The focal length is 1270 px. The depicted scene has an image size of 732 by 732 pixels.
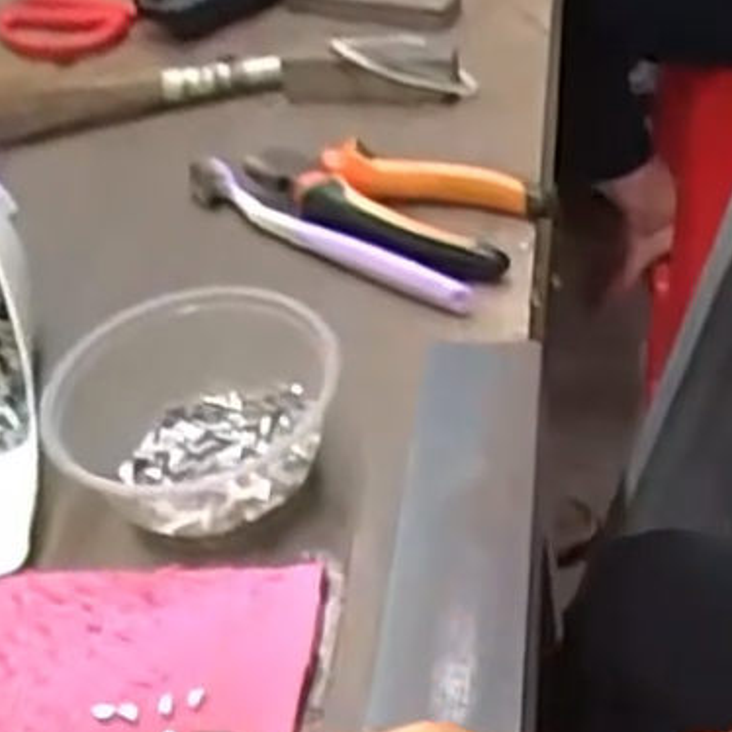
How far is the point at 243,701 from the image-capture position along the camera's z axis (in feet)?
1.34

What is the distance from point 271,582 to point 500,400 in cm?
11.7

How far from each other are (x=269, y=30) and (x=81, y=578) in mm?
427

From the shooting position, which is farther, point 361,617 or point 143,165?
point 143,165

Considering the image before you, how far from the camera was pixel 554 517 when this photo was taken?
1.30 meters

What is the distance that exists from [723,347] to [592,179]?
0.56m

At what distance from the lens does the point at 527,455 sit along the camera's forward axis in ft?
1.57

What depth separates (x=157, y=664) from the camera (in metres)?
0.42

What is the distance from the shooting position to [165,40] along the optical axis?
31.00 inches

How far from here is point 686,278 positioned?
1468 mm

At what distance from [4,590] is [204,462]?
85mm

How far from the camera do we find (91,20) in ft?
2.66

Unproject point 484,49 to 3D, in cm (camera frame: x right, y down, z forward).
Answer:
(6.7, -17.9, 71.4)

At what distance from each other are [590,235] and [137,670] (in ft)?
3.53

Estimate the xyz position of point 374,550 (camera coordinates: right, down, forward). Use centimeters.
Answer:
(0.3, 6.7, 45.8)

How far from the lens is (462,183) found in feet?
1.97

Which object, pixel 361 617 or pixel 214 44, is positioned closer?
pixel 361 617

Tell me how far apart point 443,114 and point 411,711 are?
37.7 centimetres

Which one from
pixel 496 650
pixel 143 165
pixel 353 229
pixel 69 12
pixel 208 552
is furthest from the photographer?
pixel 69 12

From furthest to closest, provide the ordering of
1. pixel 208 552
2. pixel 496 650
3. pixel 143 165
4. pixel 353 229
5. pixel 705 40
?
pixel 705 40, pixel 143 165, pixel 353 229, pixel 208 552, pixel 496 650

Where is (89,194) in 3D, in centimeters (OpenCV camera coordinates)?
(-15.4, -9.6, 72.2)

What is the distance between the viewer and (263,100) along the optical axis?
0.72 meters
